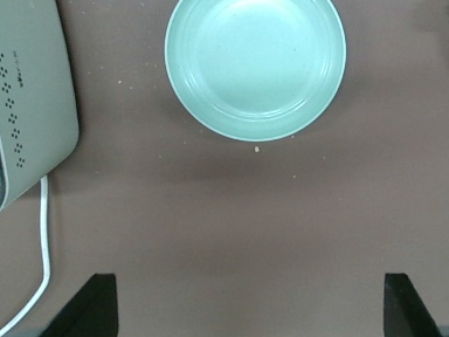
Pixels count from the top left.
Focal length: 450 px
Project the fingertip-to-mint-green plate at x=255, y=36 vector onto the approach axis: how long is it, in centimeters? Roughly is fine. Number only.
36
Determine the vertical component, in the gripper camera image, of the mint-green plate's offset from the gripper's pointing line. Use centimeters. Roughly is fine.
up 12
